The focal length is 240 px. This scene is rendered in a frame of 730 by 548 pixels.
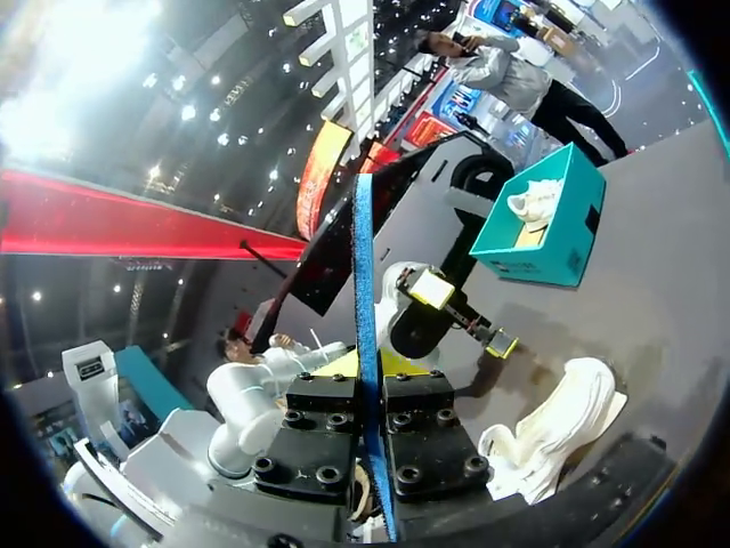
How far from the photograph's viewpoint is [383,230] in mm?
2675

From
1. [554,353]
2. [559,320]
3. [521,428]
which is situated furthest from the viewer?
[559,320]

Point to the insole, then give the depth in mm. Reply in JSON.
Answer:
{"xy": [365, 275], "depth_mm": 97}

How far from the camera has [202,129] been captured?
3.65m

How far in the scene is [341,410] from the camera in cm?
7.5

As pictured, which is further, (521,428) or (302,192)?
(302,192)

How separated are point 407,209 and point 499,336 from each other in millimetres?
2560

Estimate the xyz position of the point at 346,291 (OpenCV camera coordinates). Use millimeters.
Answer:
(-275, 325, 2707)

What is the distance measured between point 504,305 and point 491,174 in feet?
8.54

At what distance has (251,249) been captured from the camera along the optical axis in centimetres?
606.6

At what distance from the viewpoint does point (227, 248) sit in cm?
567.9

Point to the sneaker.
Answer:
(546, 434)

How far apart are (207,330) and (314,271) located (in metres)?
5.53

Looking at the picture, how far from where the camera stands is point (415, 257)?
8.799 ft

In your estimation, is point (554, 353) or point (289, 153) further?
point (289, 153)

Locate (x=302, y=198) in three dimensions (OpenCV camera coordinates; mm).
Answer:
(-1792, -1711, 6084)

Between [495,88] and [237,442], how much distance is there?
185.1 centimetres

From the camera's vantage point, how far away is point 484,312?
702 mm

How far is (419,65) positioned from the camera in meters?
5.97
